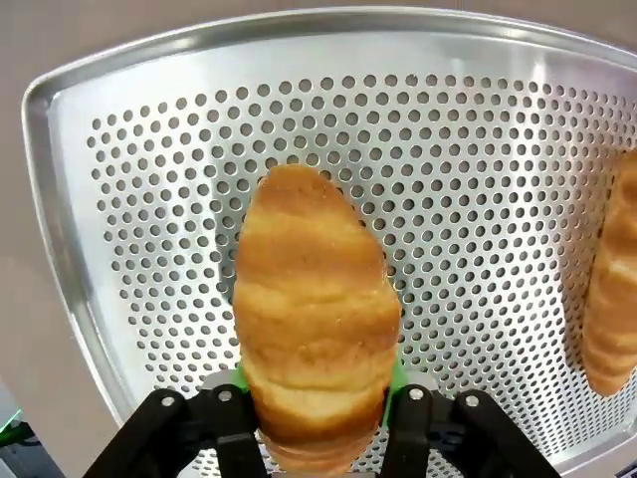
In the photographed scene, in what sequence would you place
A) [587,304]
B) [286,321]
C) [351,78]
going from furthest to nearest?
[587,304] > [351,78] > [286,321]

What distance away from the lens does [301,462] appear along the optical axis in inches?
4.13

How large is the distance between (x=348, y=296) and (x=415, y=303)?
2.73 inches

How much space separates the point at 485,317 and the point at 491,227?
0.149 feet

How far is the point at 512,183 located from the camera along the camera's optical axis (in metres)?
0.140

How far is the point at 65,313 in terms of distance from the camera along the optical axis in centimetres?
15.5

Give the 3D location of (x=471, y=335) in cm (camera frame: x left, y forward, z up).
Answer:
(-7.4, 16.3, -4.4)

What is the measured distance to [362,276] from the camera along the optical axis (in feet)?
0.325

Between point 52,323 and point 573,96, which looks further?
point 52,323

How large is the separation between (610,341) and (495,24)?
0.161 meters

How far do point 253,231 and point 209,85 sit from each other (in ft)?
0.211

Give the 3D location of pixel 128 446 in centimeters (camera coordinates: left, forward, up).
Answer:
(5.0, 7.5, -5.2)

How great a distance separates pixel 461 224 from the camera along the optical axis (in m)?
0.145

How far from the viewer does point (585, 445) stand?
0.210 meters

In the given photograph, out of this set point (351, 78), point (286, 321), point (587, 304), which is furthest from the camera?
point (587, 304)

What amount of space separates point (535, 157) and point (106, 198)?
188 millimetres

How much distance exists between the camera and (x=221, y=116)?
12.7cm

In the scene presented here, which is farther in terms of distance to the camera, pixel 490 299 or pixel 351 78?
pixel 490 299

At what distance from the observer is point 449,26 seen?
0.116m

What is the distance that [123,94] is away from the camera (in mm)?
122

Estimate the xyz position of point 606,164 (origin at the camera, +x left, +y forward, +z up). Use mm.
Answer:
(-145, 137, 41)

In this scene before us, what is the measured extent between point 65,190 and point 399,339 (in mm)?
171

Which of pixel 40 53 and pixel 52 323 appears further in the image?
pixel 52 323
